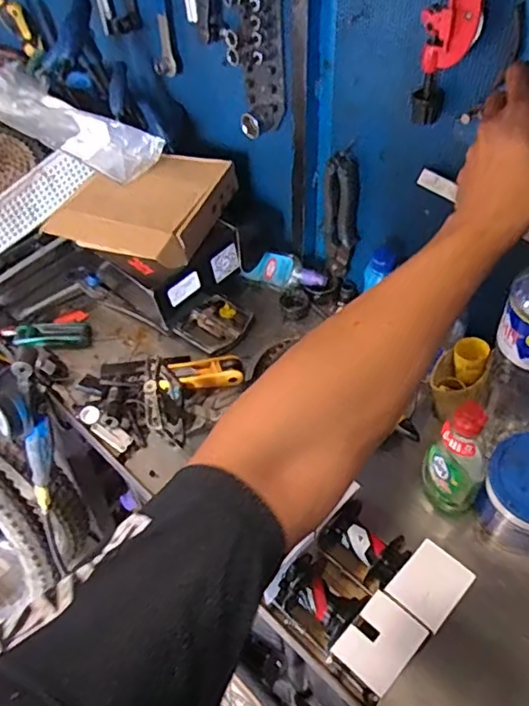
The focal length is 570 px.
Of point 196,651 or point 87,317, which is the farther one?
point 87,317

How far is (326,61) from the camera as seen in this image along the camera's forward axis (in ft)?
2.19

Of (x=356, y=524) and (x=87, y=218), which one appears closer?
(x=356, y=524)

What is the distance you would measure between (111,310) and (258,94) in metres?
0.39

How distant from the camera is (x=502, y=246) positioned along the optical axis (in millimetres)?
391

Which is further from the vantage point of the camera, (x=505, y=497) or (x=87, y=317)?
(x=87, y=317)

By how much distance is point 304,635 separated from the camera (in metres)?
0.56

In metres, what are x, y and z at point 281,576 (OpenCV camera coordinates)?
(0.017, 0.228, 0.576)

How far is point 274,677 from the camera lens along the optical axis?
93.4cm

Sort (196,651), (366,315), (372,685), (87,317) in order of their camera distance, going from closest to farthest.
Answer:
(196,651)
(366,315)
(372,685)
(87,317)

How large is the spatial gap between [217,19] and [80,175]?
1.054ft

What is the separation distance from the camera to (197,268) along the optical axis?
0.79 m

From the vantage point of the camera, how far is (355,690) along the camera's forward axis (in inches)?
21.04

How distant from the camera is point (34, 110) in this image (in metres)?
0.86

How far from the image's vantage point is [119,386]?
0.78m

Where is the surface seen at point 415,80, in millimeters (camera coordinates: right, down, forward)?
(160, -288, 606)

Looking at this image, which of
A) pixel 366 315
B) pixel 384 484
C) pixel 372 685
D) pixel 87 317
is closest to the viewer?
pixel 366 315

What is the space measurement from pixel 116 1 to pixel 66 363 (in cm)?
55.8

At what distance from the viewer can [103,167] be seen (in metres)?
0.85

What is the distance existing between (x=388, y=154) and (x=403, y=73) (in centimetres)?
9.6

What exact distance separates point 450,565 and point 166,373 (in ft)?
1.34

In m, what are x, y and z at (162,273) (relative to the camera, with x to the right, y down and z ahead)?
(-0.133, -0.103, 0.752)

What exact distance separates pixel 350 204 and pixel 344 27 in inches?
8.06
